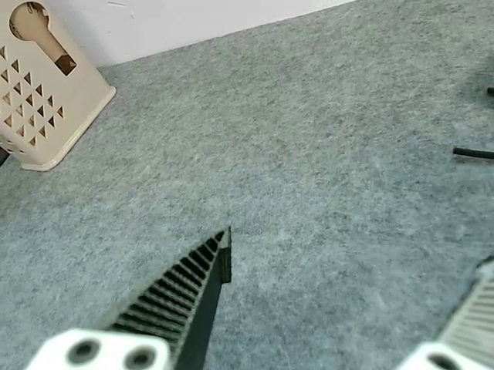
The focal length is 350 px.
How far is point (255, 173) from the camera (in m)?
0.26
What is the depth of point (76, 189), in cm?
34.0
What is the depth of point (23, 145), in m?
0.36
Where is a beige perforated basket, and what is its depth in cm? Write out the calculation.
Pixel: (38, 85)
Edge pixels: (58, 19), (58, 163)
Size in pixels = 163 − 19 = 144 px
Physical size ≈ 15.5 cm
Distance from the camera = focal length × physical size / size in pixels = 350 × 15.5 / 144 = 37.7 cm
